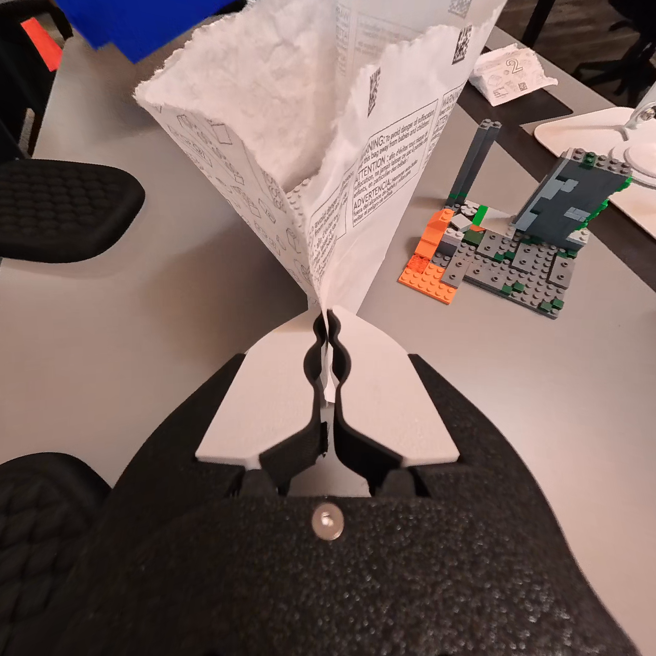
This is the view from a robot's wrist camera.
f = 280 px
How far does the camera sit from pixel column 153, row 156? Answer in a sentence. I'd say 34.1 cm.
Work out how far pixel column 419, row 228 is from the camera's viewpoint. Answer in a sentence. I'd say 28.0 cm.
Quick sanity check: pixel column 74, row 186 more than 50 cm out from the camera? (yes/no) No.
